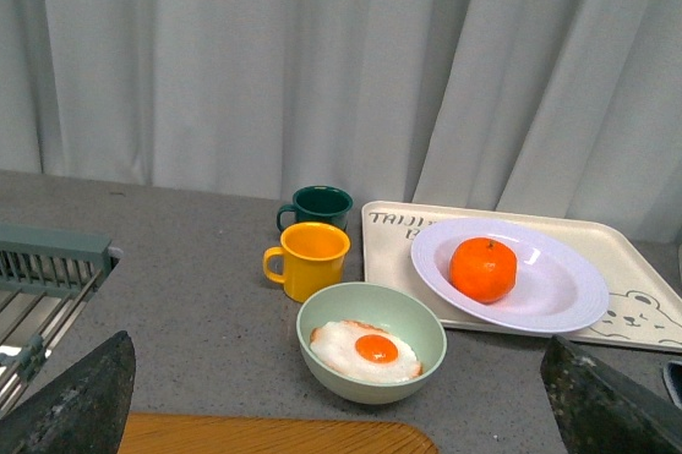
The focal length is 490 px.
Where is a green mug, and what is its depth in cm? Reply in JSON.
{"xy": [316, 203], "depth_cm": 64.6}
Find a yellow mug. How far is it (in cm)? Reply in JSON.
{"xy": [312, 250], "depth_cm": 56.1}
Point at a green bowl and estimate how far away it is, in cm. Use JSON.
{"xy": [383, 307], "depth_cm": 48.8}
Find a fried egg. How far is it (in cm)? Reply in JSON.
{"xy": [359, 350], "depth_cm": 45.4}
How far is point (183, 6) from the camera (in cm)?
61.8
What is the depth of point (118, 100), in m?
0.709
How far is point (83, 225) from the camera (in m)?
0.673
